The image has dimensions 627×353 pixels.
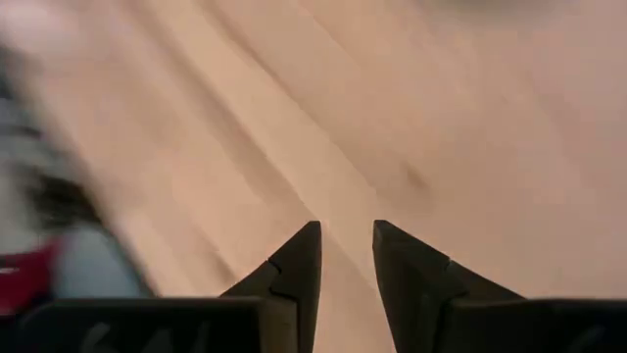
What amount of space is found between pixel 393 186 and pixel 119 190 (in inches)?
11.39

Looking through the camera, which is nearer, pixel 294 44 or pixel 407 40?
pixel 407 40

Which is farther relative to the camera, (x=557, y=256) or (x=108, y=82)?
(x=108, y=82)

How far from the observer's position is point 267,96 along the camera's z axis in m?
0.246

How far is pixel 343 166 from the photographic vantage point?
0.224 m

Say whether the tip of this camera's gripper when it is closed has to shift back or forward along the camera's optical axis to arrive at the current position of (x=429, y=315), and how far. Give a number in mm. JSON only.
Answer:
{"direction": "back", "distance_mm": 45}

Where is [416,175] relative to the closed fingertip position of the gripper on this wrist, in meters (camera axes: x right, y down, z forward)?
(0.055, -0.021, 0.093)

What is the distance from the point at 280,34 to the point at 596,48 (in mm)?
191

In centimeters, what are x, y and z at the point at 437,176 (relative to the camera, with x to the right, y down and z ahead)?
(7.6, -0.2, 19.7)

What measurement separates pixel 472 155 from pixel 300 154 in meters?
0.116

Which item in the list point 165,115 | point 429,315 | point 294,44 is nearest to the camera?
point 429,315

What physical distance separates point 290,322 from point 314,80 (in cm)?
20.1

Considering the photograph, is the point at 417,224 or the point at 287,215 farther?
the point at 287,215

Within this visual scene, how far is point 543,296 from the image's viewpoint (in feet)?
0.584

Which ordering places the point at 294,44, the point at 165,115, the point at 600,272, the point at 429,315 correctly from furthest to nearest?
the point at 165,115
the point at 294,44
the point at 600,272
the point at 429,315

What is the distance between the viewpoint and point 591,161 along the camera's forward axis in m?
0.164

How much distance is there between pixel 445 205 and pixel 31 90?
0.498m

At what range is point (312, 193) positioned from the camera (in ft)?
0.774

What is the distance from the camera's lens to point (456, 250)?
0.196 m

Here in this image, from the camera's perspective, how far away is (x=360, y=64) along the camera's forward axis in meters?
0.213

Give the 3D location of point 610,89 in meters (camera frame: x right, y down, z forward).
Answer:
(0.150, -0.045, 0.159)

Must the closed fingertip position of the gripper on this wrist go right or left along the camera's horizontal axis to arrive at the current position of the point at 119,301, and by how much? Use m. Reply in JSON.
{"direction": "left", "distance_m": 0.032}

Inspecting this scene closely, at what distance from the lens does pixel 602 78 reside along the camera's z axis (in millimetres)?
160

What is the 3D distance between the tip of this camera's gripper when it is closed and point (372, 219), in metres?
0.112

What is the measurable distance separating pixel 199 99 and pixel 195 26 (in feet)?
0.204

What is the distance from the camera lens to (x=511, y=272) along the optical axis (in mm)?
184

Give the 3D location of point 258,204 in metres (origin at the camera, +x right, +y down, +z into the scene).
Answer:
(-0.046, 0.021, 0.258)
